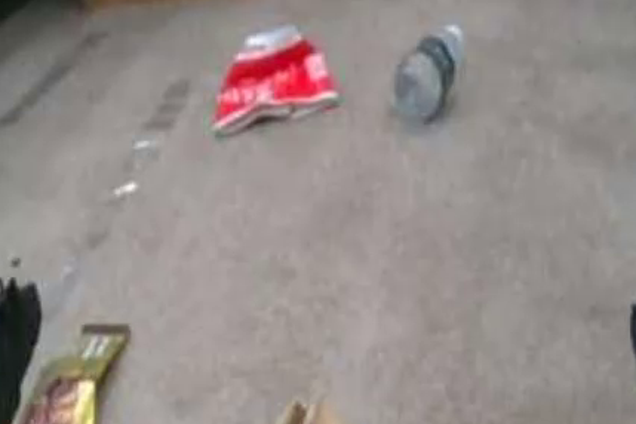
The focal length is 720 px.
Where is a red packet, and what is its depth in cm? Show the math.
Position in the image: (276, 80)
Endpoints: (222, 89), (325, 62)
Apparent size = √((325 − 222)² + (89 − 62)²) = 106 px
True size ≈ 14.2 cm
Depth = focal length × true size / apparent size = 720 × 14.2 / 106 = 96.5 cm
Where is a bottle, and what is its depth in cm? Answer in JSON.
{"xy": [424, 77], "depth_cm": 84.6}
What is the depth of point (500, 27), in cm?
102.6
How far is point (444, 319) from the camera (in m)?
0.613
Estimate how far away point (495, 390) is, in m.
0.544
